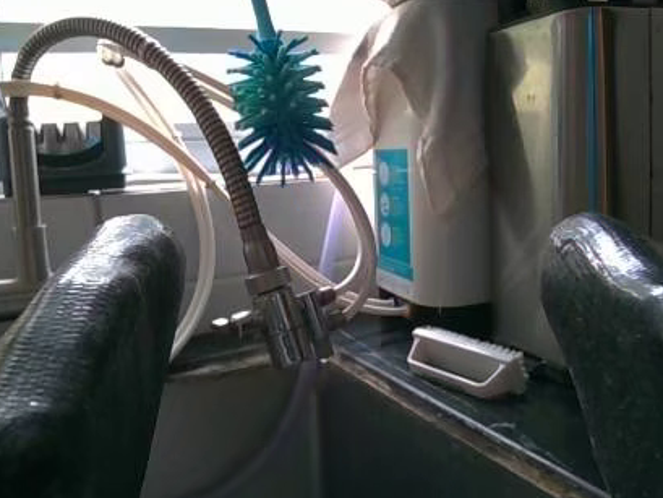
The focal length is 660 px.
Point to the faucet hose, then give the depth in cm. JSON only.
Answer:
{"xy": [222, 143], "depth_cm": 34.3}

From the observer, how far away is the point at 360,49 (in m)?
0.509

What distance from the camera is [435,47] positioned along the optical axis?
44.7cm

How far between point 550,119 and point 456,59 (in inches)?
3.51

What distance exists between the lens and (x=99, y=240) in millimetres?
88

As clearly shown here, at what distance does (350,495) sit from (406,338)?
119 mm

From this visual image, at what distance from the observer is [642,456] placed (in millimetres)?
74

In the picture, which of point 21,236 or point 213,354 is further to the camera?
point 213,354

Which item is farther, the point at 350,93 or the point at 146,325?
the point at 350,93

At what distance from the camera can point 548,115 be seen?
0.392 m

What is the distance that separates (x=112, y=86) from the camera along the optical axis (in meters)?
0.449

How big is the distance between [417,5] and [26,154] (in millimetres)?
290

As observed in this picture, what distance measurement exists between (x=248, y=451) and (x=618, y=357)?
1.510ft

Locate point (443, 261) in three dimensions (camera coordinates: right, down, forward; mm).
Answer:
(80, 9, 466)

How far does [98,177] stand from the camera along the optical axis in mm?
485

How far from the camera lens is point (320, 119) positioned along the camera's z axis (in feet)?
1.201

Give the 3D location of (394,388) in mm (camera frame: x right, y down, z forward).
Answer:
(40, 89, 415)

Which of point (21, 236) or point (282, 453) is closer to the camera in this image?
point (21, 236)
